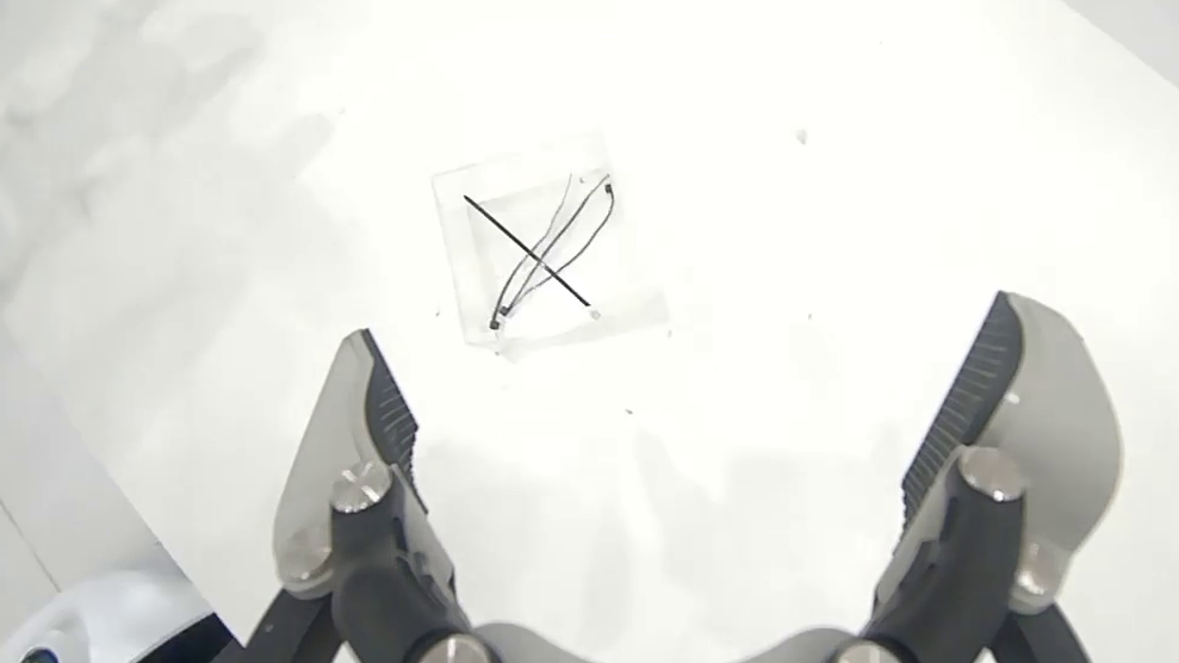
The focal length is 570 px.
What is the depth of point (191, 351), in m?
0.315
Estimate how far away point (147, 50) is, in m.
0.357
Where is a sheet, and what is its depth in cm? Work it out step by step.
Location: (626, 320)
Edge pixels: (528, 148), (570, 345)
Size in the image = √((570 - 528)² + (345 - 148)²) = 201 px
Physical size ≈ 11.8 cm
Depth = focal length · physical size / size in the image = 570 · 11.8 / 201 = 33.5 cm
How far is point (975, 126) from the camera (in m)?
0.324
